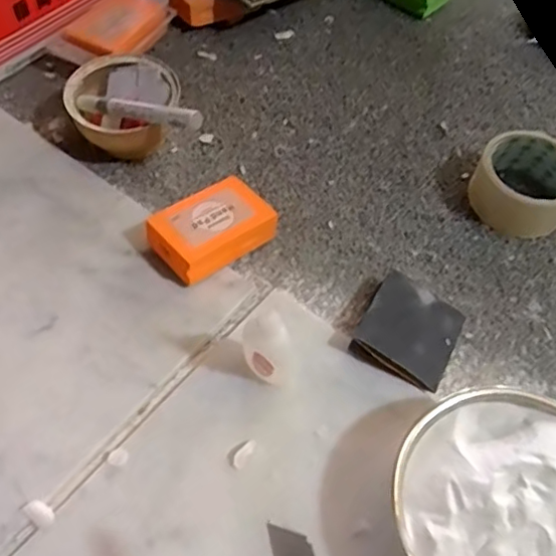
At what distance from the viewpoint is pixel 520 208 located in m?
0.529

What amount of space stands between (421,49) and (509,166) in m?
0.192

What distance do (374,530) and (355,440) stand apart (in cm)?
5.9

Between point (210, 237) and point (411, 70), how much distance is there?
1.100 feet

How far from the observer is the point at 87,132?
532 millimetres

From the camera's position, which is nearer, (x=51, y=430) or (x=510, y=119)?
(x=51, y=430)

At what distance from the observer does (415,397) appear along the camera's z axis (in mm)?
440

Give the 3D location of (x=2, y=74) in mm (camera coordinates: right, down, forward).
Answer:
(-279, -206, 617)

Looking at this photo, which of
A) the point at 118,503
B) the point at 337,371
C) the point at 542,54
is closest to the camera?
the point at 118,503

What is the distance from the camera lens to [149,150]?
559 millimetres

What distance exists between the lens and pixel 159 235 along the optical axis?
483 millimetres

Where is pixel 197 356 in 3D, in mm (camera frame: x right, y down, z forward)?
(-61, 60, 461)

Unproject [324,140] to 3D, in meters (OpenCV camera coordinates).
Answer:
(0.046, -0.136, 0.598)

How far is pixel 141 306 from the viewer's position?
1.558 feet

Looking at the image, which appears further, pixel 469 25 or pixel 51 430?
pixel 469 25

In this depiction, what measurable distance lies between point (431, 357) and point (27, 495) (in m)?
0.296

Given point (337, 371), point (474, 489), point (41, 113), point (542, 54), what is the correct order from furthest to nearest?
point (542, 54) > point (41, 113) > point (337, 371) > point (474, 489)

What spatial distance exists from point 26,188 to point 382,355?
0.343m

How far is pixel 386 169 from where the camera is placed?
0.581m

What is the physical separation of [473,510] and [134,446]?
0.222 meters

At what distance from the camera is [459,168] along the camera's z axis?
0.587 metres

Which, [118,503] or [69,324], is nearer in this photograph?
[118,503]

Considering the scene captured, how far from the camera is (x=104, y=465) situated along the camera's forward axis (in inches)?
16.11
